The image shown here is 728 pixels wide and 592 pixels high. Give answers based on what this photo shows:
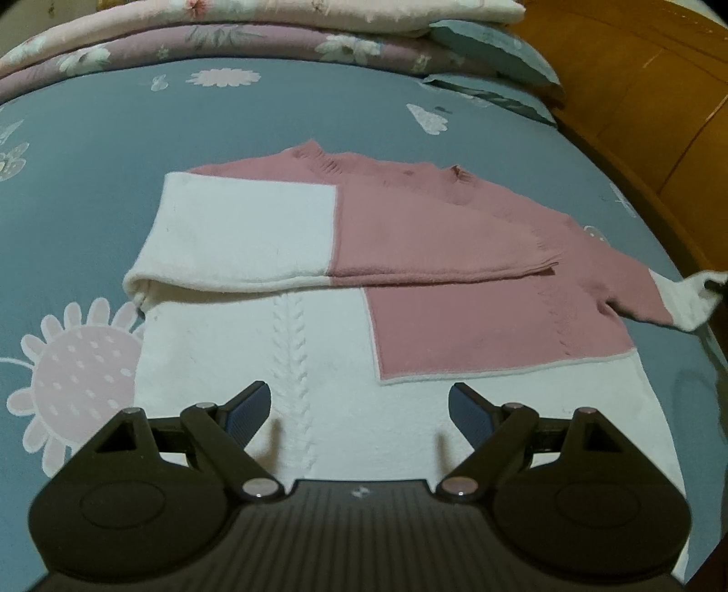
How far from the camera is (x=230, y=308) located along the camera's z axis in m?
0.216

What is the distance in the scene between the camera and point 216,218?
0.254 meters

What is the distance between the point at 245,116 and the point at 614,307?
0.538 meters

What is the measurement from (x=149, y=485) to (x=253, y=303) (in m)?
0.176

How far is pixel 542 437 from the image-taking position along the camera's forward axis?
89 millimetres

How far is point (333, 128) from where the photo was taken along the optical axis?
419mm

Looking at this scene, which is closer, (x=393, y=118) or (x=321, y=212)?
(x=321, y=212)

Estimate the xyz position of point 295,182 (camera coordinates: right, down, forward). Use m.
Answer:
(-0.063, -0.122, 0.310)

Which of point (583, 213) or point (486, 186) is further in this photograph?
point (583, 213)

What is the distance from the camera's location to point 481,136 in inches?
21.07

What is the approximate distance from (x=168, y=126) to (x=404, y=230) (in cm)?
36.0

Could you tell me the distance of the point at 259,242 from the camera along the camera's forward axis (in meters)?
0.247

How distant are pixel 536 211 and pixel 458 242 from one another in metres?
0.173

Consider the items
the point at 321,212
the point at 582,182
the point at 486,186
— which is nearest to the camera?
the point at 321,212

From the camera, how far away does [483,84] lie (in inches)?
29.51

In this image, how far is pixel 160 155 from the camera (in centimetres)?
31.8

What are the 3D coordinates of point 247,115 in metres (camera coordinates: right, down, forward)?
(-0.160, -0.273, 0.408)
